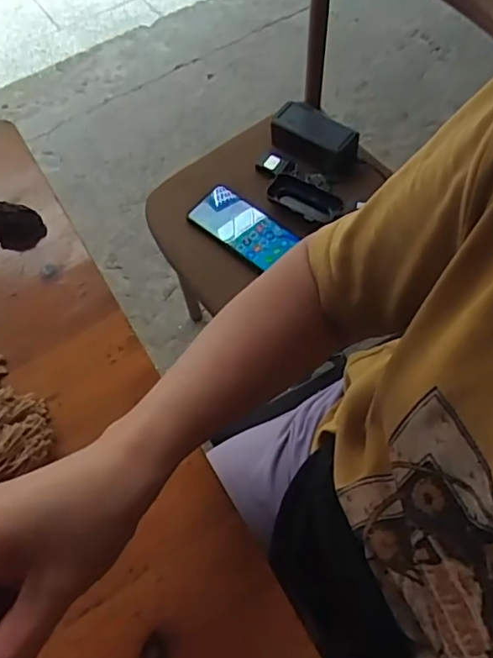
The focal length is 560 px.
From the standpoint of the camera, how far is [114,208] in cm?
134.4

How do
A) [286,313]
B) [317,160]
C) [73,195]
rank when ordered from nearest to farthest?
[286,313] < [317,160] < [73,195]

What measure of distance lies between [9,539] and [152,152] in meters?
1.23

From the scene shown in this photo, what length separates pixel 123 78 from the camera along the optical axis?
1.46 metres

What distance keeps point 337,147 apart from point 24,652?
736mm

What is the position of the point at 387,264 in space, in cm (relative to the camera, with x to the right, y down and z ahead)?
(8.1, -3.7, 32.6)

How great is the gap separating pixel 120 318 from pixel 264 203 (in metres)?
0.42

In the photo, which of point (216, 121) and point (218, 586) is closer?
point (218, 586)

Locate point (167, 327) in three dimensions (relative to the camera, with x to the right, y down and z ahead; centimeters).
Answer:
(-16.9, -0.3, 120.1)

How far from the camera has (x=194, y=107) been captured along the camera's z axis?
1405mm

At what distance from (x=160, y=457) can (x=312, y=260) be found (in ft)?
0.57

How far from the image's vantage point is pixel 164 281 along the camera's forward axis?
124.6 cm

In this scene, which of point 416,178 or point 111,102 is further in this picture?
point 111,102

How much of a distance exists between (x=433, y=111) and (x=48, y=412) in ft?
4.26

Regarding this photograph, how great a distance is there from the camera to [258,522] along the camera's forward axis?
52.2cm

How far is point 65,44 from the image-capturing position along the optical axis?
5.645 ft

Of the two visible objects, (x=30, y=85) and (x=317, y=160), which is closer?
(x=317, y=160)

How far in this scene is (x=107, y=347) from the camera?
42.5 cm

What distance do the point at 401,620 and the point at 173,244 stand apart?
22.47 inches

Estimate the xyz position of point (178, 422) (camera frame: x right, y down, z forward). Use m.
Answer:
(-0.036, 0.049, 0.293)

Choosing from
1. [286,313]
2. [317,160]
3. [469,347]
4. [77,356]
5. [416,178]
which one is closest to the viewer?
[469,347]

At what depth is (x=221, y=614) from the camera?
352 mm

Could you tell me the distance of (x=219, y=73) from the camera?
1404 mm
